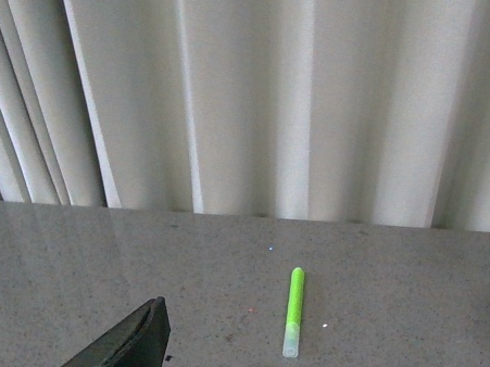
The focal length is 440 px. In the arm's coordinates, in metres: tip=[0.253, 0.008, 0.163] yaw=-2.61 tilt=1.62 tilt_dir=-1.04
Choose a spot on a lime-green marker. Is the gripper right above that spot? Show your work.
Lime-green marker: at (291, 341)
Where the gripper would land: below the picture
Gap right in the picture ~ -0.009 m
Gap up in the picture ~ 0.265 m
Picture right, in the arm's axes = (cos(yaw), sin(yaw)) = (cos(-2.61), sin(-2.61)) = (-0.862, -0.507)
Picture up, in the arm's axes = (-sin(yaw), cos(yaw)) = (0.507, -0.862)
Move = gap right * picture right + gap up * picture up = -0.009 * (-0.862, -0.507) + 0.265 * (0.507, -0.862) = (0.142, -0.224) m
Goal = tip + move = (0.253, 0.008) + (0.142, -0.224) = (0.395, -0.216) m
Distance to move = sqrt(0.142**2 + (-0.224)**2) = 0.265 m
Lined up (within 0.02 m)? 0.265 >= 0.02, so no
